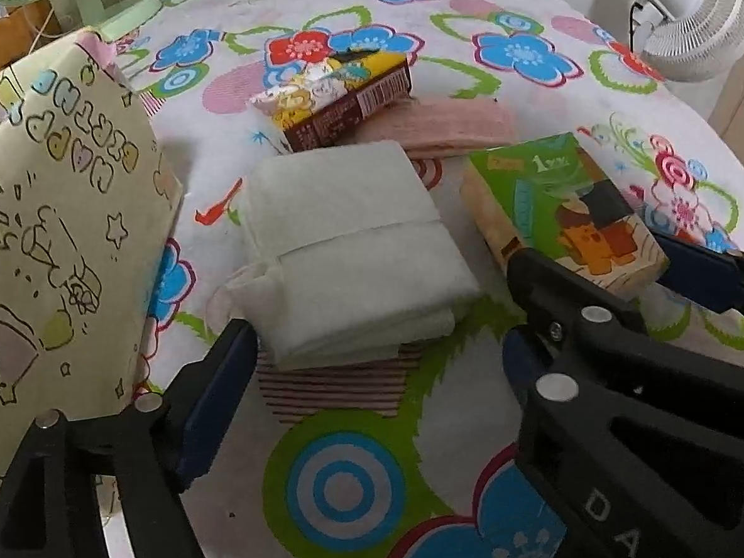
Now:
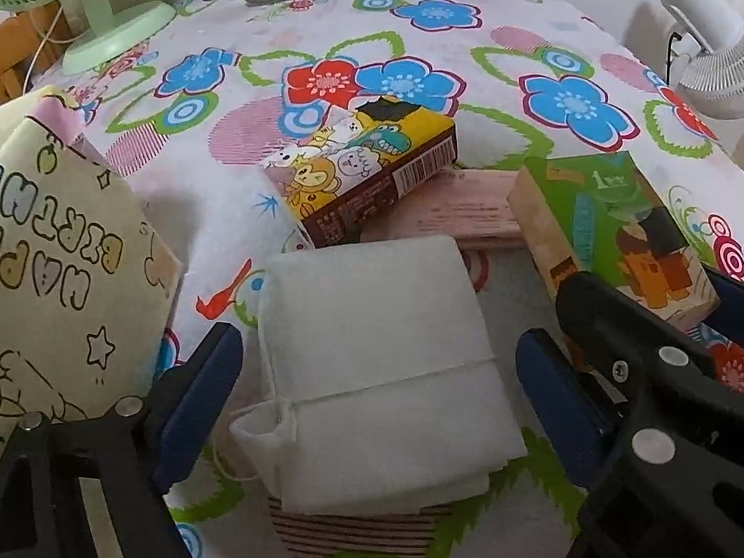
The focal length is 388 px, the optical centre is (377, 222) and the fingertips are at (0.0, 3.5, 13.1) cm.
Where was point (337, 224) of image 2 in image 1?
[313, 136]
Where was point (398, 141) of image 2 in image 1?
[360, 72]
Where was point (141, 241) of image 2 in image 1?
[152, 156]
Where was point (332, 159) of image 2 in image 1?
[307, 89]
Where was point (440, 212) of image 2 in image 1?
[398, 127]
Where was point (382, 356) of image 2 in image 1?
[348, 216]
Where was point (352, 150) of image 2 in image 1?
[323, 81]
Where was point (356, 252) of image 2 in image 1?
[327, 152]
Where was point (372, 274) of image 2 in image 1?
[340, 164]
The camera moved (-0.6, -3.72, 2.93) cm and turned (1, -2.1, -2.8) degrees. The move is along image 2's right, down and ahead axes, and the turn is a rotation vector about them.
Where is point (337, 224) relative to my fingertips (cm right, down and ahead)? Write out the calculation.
In image 1: (313, 136)
Lens distortion: small
Corrected for the turn = (313, 136) rotated by (-1, 2.1, 2.8) degrees = (332, 141)
Disparity in y = 141 - 224 = -83 px
Pixels from centre = 141 - 222 = -81 px
Depth = (focal length * move down - pixels from centre * move ahead) / disparity = (388 * (-3.72) - (-81) * 2.93) / (-83) = (-1443.36 - (-237.33)) / (-83) = -1206.03 / (-83) = 14.5 cm
Right of the camera = (x - centre x) * depth / focal length = (337 - 377) * 14.5 / 388 = -1.5 cm
Down from the camera = (y - centre y) * depth / focal length = (224 - 222) * 14.5 / 388 = 0.1 cm
Offset = (right, down, depth) - fingertips = (-1.5, 0.1, 14.5) - (0.0, 3.5, 13.1) = (-1.5, -3.4, 1.4) cm
Is that point where the fingertips would close? no
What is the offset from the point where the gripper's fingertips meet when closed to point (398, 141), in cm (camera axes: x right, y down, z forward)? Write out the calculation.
In image 1: (360, 72)
Lens distortion: too large to triangulate
Estimated depth ~ 14.7 cm
Right of the camera = (x - centre x) * depth / focal length = (398 - 377) * 14.7 / 388 = 0.8 cm
Down from the camera = (y - centre y) * depth / focal length = (141 - 222) * 14.7 / 388 = -3.1 cm
Offset = (right, down, depth) - fingertips = (0.8, -3.1, 14.7) - (0.0, 3.5, 13.1) = (0.8, -6.6, 1.6) cm
Is that point where the fingertips would close? no
